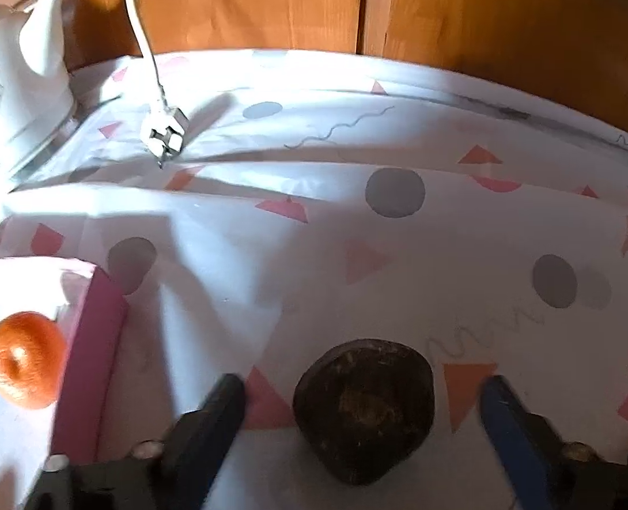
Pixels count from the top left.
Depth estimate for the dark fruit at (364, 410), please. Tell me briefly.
Somewhere near 10.0cm.
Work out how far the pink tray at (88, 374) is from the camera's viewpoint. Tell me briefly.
The pink tray at (88, 374) sits about 10.8cm away.
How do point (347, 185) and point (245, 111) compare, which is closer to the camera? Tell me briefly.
Pretty sure it's point (347, 185).
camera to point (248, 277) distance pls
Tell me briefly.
Close to 15.3cm.
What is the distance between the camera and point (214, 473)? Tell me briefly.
It's 7.9cm away.
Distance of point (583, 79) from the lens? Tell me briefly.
Roughly 22.6cm from the viewpoint.
